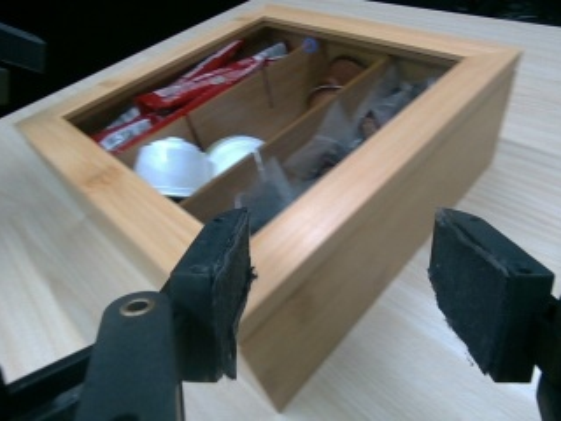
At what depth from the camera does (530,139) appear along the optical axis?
0.29 meters

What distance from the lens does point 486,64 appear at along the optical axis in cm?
21.2

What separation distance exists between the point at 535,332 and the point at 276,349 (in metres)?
0.10

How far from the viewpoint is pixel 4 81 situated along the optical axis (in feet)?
0.79

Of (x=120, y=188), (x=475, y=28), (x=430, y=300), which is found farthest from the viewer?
(x=475, y=28)

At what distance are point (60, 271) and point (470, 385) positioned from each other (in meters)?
0.27

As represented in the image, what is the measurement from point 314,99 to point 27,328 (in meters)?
0.25

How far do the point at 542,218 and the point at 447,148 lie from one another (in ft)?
0.31

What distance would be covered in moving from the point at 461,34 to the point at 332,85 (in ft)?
0.81

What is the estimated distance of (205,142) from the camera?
0.886 ft

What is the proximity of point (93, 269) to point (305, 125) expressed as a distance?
0.18 meters

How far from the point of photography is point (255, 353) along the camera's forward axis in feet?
0.47

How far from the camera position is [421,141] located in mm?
173

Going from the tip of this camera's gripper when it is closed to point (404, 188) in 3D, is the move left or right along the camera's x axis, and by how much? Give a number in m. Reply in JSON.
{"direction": "right", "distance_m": 0.042}

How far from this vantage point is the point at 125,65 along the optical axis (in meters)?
0.53

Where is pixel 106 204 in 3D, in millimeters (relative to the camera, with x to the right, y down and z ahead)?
(-80, -3, 181)

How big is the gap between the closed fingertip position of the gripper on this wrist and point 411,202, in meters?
0.10

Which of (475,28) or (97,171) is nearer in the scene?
(97,171)

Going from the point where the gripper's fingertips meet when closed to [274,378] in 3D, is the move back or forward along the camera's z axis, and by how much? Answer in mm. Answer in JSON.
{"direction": "forward", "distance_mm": 51}

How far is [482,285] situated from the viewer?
73 millimetres

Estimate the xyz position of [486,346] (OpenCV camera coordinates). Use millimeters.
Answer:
(41, 27, 72)

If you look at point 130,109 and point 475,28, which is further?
point 475,28

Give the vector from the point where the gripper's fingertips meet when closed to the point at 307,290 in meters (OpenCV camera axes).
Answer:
(-0.006, 0.025, 0.039)

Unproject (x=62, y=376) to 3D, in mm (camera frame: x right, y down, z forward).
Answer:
(-35, 27, 63)

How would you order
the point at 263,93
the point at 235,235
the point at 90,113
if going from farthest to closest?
1. the point at 263,93
2. the point at 90,113
3. the point at 235,235

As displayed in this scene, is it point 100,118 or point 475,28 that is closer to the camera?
point 100,118

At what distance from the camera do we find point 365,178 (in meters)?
0.16
